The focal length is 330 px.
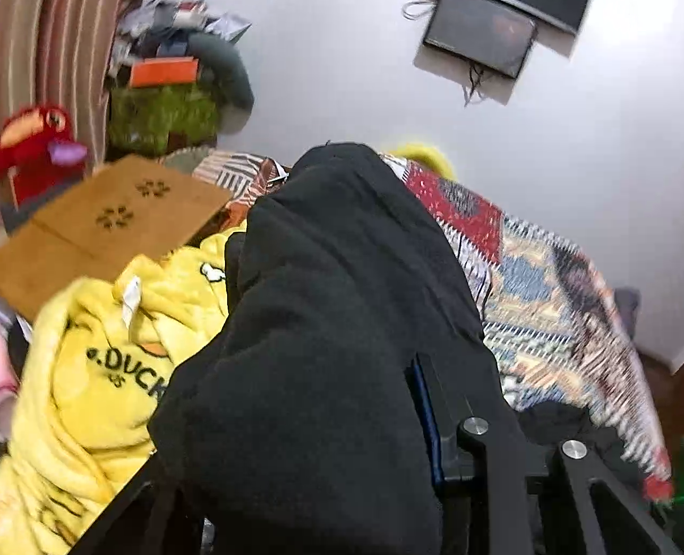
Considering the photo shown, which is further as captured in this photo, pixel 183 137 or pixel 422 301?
pixel 183 137

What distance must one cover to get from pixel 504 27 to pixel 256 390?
139.2cm

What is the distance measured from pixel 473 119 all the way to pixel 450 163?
0.738ft

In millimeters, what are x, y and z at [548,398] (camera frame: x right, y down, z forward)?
(233, 139, 299)

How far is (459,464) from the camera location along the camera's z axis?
61 mm

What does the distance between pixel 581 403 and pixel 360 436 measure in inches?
15.66

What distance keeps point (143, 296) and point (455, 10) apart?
1338 mm

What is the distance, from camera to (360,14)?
1.048m

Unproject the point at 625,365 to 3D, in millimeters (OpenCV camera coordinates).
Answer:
(532, 168, 428)

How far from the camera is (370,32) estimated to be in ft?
3.560

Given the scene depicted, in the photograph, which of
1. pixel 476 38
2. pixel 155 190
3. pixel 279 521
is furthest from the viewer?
pixel 476 38

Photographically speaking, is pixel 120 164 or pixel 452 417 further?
pixel 120 164

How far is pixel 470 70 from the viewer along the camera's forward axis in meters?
1.056

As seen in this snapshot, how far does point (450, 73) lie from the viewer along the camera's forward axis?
1.086 m

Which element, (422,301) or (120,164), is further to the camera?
(120,164)

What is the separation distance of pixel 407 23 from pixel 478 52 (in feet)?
1.058

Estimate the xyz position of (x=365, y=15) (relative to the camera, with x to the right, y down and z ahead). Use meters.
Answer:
(0.066, -1.101, 1.047)

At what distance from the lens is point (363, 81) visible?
1209 mm

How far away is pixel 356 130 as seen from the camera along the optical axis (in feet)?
4.373

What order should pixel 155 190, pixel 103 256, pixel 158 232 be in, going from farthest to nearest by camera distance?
pixel 155 190
pixel 158 232
pixel 103 256

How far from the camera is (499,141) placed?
1.169 m

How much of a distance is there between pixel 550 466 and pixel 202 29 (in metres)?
1.613

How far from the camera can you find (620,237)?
1.157m
